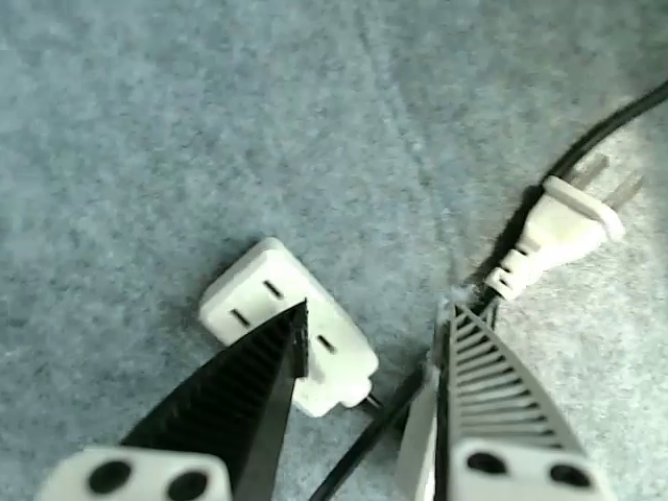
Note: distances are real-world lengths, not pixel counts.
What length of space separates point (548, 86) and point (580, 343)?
0.09m

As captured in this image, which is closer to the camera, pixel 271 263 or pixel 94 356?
pixel 271 263

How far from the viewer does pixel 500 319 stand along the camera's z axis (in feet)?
0.53

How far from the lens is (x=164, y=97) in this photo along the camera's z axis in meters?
0.14

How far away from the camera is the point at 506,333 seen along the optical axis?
0.16 meters

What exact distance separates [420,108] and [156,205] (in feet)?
0.28

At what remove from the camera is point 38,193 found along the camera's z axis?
140mm

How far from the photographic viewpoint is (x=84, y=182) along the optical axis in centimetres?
14.1

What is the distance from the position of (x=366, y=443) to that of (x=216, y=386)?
0.08 metres

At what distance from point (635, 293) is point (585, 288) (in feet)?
0.06

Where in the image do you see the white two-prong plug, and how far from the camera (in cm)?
(559, 223), 14.1 cm

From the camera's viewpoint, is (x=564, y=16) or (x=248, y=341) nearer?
(x=248, y=341)

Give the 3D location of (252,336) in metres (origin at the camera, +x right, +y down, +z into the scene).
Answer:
(-0.020, 0.021, 0.114)

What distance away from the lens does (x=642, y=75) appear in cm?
15.3

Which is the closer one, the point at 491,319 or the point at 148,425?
the point at 148,425

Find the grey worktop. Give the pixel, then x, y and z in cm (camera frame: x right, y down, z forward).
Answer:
(157,125), at (-5.3, -3.7, 14.0)

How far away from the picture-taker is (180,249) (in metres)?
0.15

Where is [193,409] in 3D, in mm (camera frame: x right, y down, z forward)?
(-27, 30, 90)

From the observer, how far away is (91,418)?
151 mm
